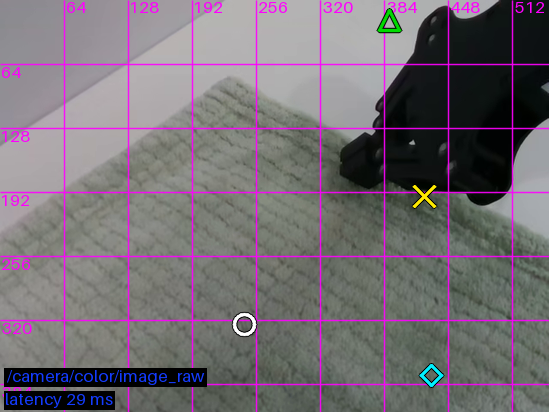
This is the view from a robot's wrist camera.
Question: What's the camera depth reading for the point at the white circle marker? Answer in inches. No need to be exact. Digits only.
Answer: 9

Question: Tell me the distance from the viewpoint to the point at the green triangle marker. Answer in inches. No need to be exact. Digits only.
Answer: 14

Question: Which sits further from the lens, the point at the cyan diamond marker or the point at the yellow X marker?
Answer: point at the yellow X marker

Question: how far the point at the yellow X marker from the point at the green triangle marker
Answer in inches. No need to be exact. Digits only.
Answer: 6

